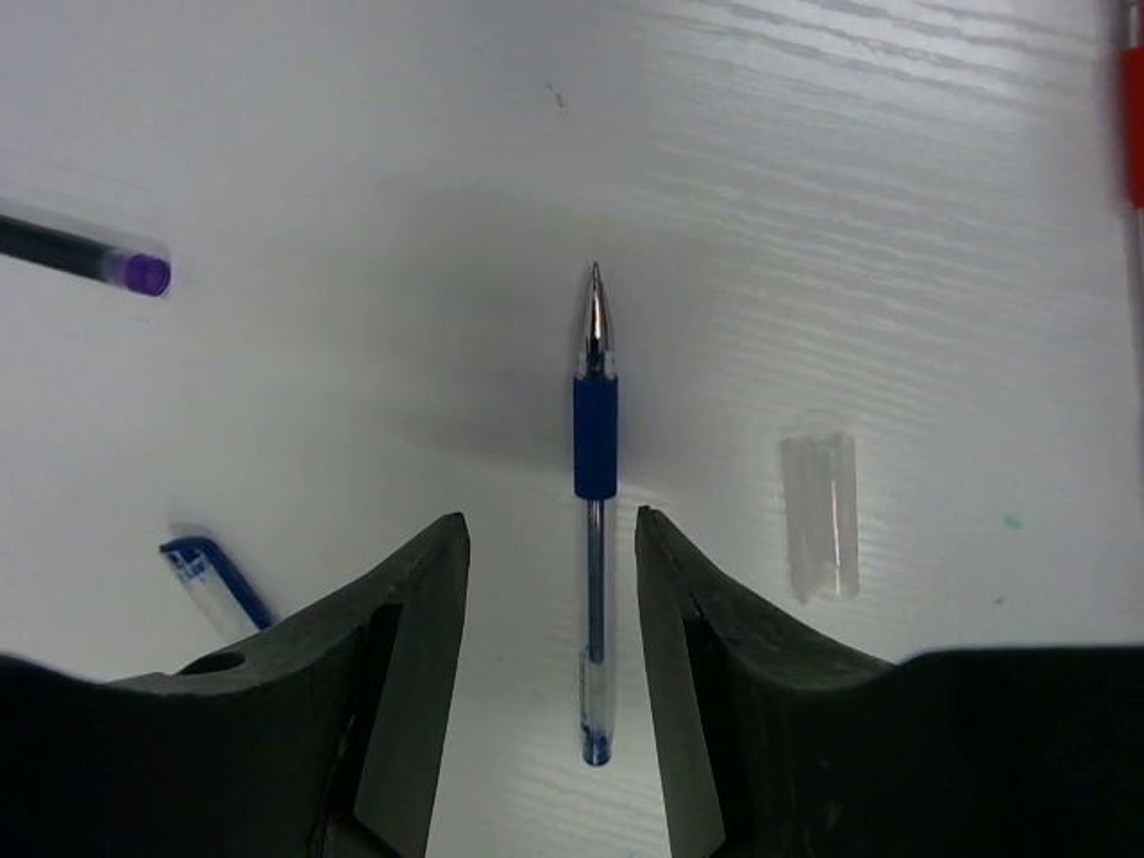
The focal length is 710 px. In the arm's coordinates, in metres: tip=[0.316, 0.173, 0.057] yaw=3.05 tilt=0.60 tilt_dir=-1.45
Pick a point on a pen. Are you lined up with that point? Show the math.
Pen: at (594, 385)
Where the gripper would land if it went straight down: (569, 482)
Error right in the picture ≈ 0.006 m
Error up in the picture ≈ 0.025 m
Picture right, in the arm's axes = (cos(yaw), sin(yaw)) = (cos(3.05), sin(3.05)) = (-0.996, 0.091)
Picture up, in the arm's axes = (-sin(yaw), cos(yaw)) = (-0.091, -0.996)
Move = error right · picture right + error up · picture up = 0.006 · (-0.996, 0.091) + 0.025 · (-0.091, -0.996) = (-0.008, -0.024) m
Target = tip + move = (0.316, 0.173) + (-0.008, -0.024) = (0.308, 0.149) m
Length of the move = √((-0.008)² + (-0.024)²) = 0.025 m
Lined up (within 0.02 m)? 0.025 ≥ 0.02, so no
